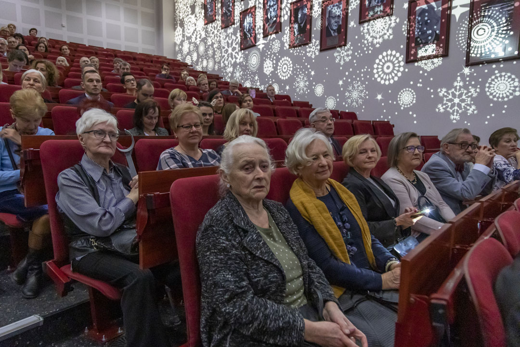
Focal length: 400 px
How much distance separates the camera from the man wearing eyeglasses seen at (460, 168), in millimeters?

Relative to the camera, the man wearing eyeglasses seen at (460, 168) sits at a depth of 3126 millimeters.

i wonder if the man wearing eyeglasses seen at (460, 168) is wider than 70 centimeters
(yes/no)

no

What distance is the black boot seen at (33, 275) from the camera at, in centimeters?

Relative to the camera, the black boot seen at (33, 275) sits at a depth of 217.6 centimeters.

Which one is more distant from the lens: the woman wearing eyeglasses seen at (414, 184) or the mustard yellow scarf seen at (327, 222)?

Ranking the woman wearing eyeglasses seen at (414, 184) and the mustard yellow scarf seen at (327, 222) by depth, the farther comes out as the woman wearing eyeglasses.

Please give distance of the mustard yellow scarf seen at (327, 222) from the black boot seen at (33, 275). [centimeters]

From the mustard yellow scarf seen at (327, 222) to the black boot seen at (33, 275) it is 160.2 centimeters.

